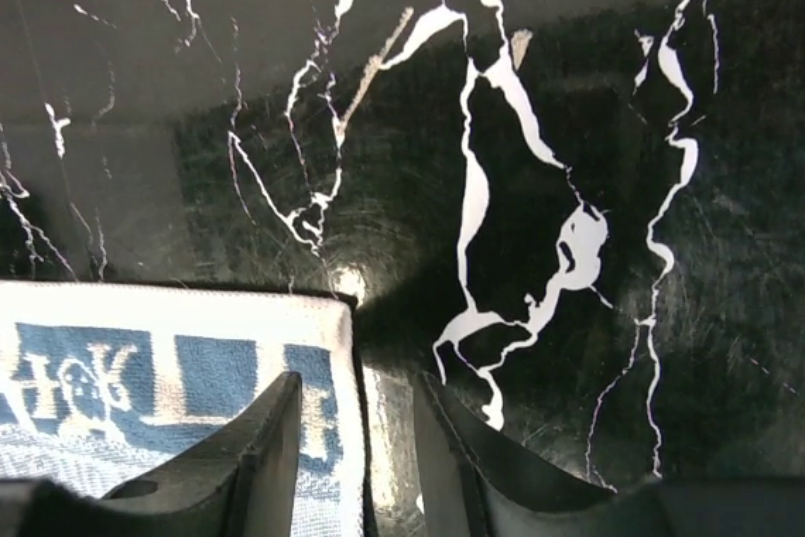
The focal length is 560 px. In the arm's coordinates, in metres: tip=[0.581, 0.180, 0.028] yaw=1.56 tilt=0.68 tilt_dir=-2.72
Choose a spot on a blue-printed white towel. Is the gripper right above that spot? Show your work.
Blue-printed white towel: pixel (79, 385)
Spot straight below the gripper: (373, 367)
Gap right in the picture ≈ -0.113 m
Gap up in the picture ≈ -0.020 m
Picture right, in the arm's axes = (cos(yaw), sin(yaw)) = (cos(1.56), sin(1.56)) = (0.011, 1.000)
Picture up, in the arm's axes = (-sin(yaw), cos(yaw)) = (-1.000, 0.011)
Move = gap right × picture right + gap up × picture up = -0.113 × (0.011, 1.000) + (-0.020) × (-1.000, 0.011) = (0.019, -0.113) m
New position = tip + move = (0.581, 0.180) + (0.019, -0.113) = (0.600, 0.067) m
Distance to move = √(0.019² + (-0.113)²) = 0.115 m
Lined up (within 0.02 m)? 0.115 ≥ 0.02, so no
